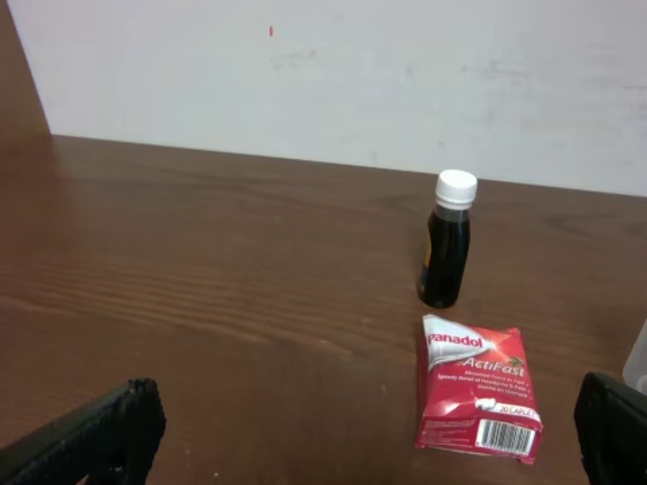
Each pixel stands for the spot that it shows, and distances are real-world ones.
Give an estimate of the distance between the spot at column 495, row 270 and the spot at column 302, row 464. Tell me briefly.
Looks like 25.8 cm.
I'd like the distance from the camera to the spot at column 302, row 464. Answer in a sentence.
The camera is 25.0 cm from the spot at column 302, row 464.
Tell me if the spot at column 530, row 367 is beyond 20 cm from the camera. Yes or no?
yes
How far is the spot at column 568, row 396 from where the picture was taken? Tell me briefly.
8.1 cm, roughly.
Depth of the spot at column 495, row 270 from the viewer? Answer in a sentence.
It's 40.9 cm away.
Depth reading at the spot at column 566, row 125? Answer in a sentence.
The camera is 52.0 cm from the spot at column 566, row 125.
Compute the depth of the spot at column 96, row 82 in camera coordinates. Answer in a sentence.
It's 63.3 cm away.
